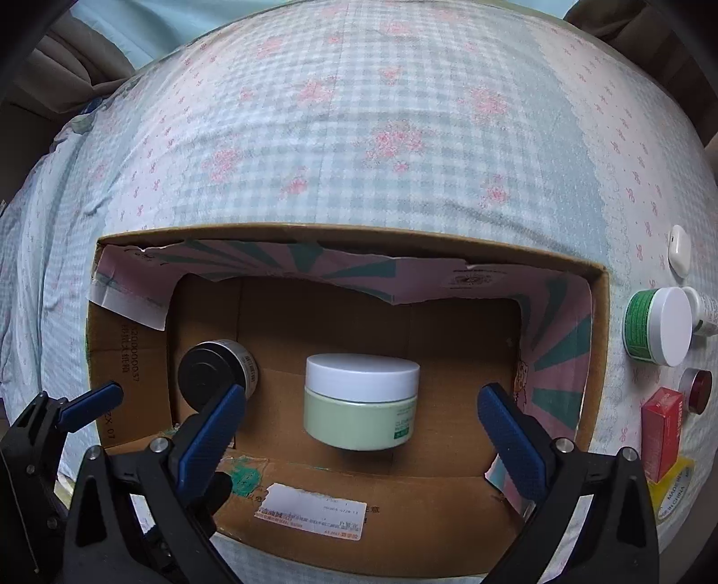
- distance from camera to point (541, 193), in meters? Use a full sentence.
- Point (541, 193) lies at roughly 0.18 meters from the camera.
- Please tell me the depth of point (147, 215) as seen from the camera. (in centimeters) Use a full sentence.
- The distance between the lens and point (147, 215) is 24 centimeters.
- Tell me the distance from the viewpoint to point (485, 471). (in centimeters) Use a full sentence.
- From where the picture was taken, point (485, 471) is about 17 centimeters away.
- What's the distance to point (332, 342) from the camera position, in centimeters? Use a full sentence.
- From the viewpoint of this photo, point (332, 342) is 20 centimeters away.
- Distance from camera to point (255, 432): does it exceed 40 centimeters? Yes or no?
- No.
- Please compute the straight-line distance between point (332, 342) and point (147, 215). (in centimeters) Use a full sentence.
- A string stretched from point (332, 342) to point (147, 215) would measure 27 centimeters.
